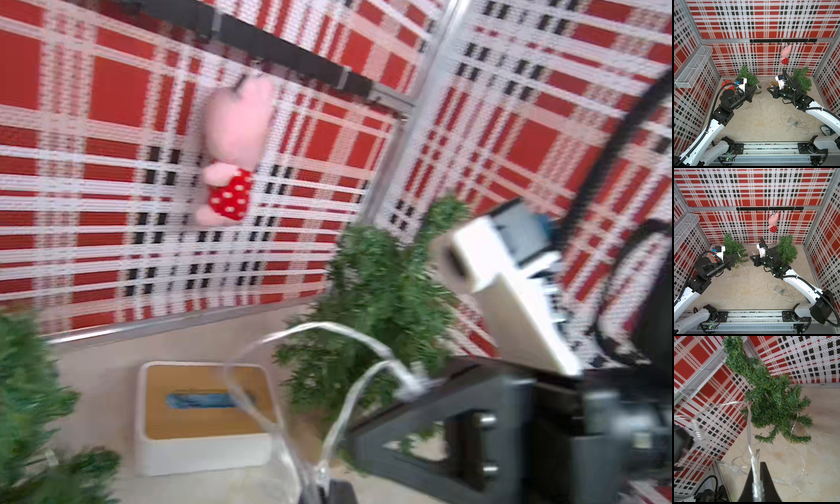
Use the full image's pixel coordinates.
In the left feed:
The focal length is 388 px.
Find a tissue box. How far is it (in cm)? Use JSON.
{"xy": [206, 417], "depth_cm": 49.3}
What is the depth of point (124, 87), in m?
0.480
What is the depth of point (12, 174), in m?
0.461
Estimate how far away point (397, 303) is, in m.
0.470
